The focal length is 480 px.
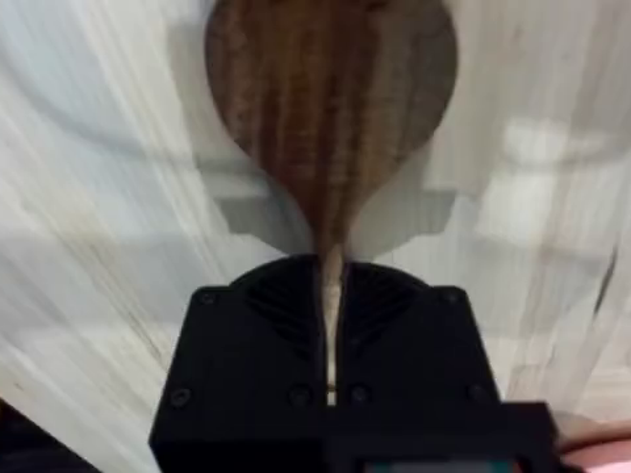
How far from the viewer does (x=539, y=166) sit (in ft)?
0.566

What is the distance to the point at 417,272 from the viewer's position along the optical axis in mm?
216

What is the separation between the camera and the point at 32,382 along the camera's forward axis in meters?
0.290

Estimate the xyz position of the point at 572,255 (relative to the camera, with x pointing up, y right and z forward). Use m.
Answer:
(-0.008, 0.111, 0.206)

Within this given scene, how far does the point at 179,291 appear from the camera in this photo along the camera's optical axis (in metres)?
0.227

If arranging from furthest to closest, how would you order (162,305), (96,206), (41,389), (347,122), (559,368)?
(41,389) > (559,368) > (162,305) > (96,206) > (347,122)

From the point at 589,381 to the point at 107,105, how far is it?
0.291m

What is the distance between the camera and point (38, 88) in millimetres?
155

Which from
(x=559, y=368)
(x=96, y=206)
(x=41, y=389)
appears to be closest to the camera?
(x=96, y=206)

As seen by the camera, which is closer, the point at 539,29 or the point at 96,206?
the point at 539,29

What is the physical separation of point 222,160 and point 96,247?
0.076m

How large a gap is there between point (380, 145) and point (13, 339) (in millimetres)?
220

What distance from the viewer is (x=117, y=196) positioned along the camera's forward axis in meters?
0.187

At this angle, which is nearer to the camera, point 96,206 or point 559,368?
point 96,206

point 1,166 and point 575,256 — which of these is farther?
point 575,256

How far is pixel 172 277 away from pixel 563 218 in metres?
0.169

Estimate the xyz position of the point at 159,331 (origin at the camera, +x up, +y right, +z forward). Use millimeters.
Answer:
(-49, -81, 252)

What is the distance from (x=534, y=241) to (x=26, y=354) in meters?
0.266

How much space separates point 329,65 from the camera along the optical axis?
0.532 feet

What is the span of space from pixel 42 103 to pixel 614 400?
341 mm

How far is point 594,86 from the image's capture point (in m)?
0.150

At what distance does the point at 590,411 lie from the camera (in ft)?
1.014

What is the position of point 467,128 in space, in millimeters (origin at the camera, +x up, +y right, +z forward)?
(37, 52, 162)
